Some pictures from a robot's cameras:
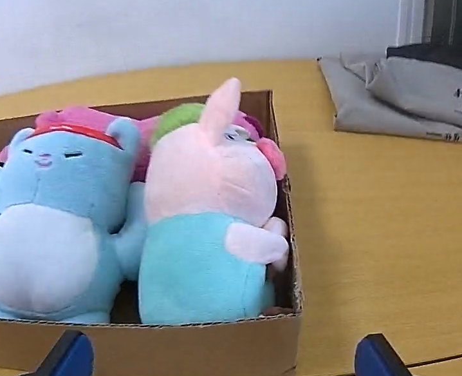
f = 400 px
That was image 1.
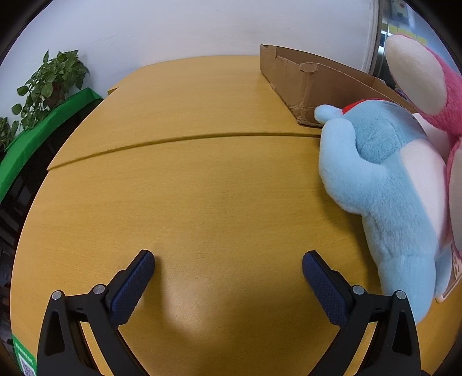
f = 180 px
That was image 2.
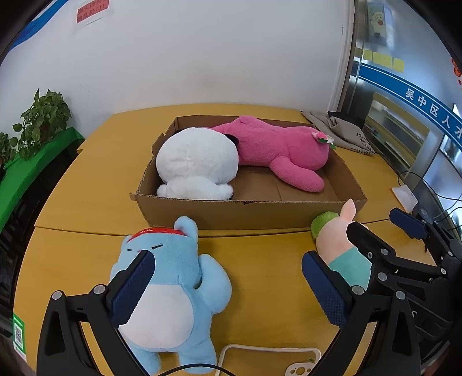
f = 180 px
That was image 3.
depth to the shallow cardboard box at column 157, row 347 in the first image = 232 millimeters.
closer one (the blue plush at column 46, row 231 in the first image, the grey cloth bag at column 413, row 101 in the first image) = The blue plush.
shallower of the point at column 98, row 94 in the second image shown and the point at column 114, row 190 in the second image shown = The point at column 114, row 190 in the second image shown.
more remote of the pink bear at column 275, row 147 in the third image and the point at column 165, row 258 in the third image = The pink bear at column 275, row 147 in the third image.
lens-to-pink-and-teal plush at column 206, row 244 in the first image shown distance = 242 millimeters.
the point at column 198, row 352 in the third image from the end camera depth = 237 millimeters.
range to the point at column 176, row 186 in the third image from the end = 260 millimeters.
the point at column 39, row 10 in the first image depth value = 808 millimeters.
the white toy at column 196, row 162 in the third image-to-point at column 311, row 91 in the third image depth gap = 516 millimeters.
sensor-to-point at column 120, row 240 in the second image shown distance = 118 millimeters.
